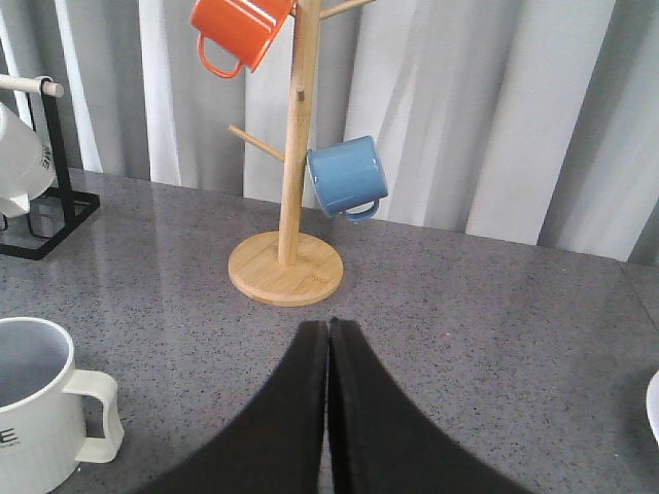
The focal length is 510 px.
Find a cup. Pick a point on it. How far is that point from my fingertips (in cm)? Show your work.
Where the fingertips would meet: at (338, 374), depth ≈ 11.7 cm
Cup: at (346, 172), depth ≈ 49.0 cm
Ahead = object depth − fingertip depth = 49.0 − 11.7 = 37.3 cm
Right of the fingertips ≈ 1.7 cm
Down from the fingertips ≈ -9.3 cm
Straight-line distance = √(ahead² + right² + down²) = √(37.3² + 1.7² + (-9.3)²) = 38.5 cm
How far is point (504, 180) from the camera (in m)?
0.650
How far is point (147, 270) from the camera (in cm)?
56.1
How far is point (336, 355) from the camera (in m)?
0.094
